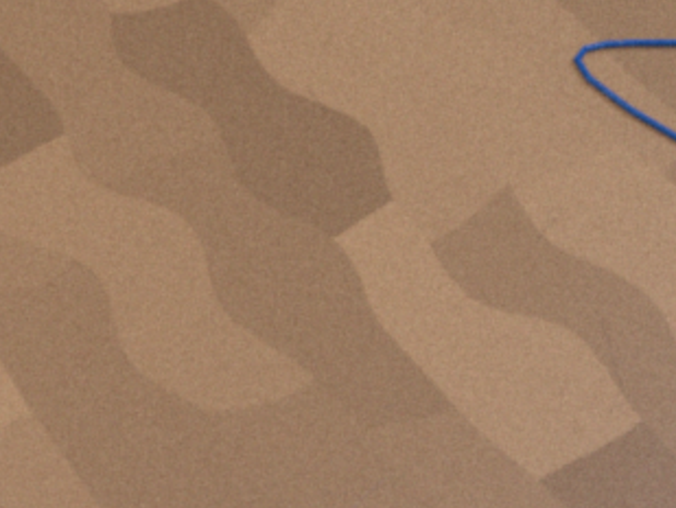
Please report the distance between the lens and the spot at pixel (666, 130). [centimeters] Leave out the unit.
81.0
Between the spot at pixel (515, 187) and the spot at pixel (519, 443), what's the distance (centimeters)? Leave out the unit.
13.8
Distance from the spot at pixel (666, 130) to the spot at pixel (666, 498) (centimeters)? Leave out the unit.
19.8
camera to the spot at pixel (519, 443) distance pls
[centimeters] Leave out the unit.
70.0
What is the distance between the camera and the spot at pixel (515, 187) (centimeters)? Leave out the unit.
78.7
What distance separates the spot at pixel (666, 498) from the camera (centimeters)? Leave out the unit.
68.7
